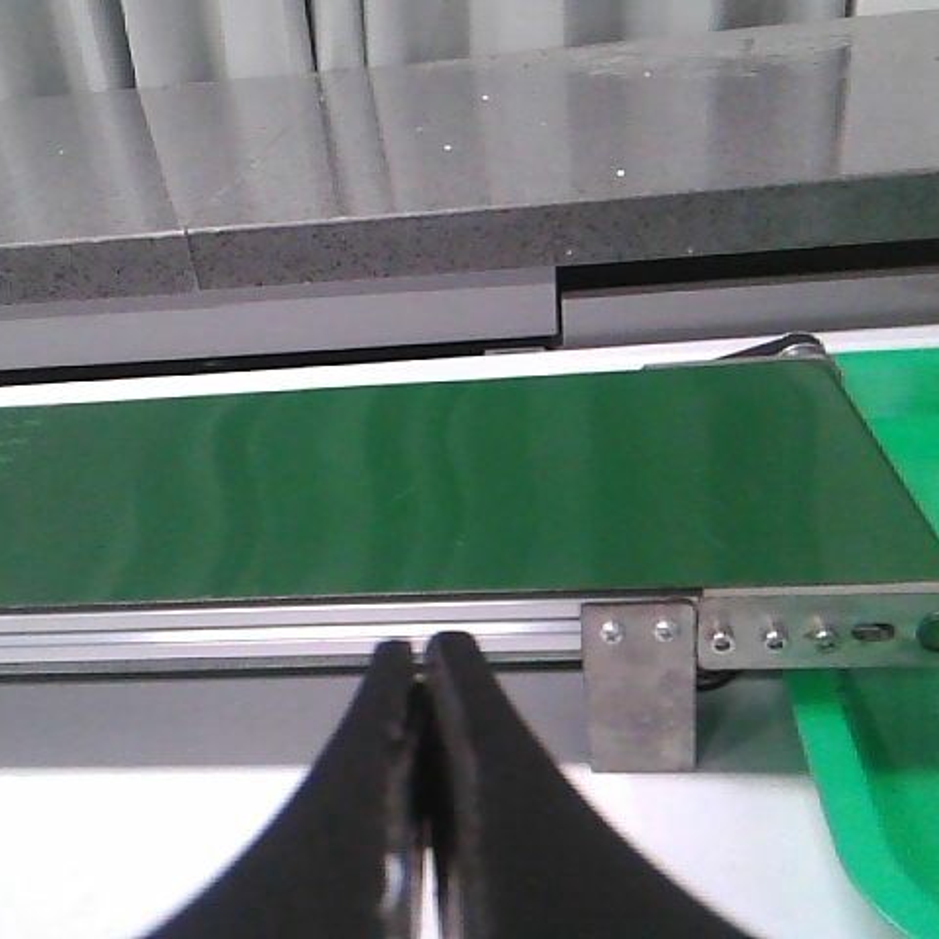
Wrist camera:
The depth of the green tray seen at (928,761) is 30.3 cm.
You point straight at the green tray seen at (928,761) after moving 15.6 cm right and 12.8 cm down.
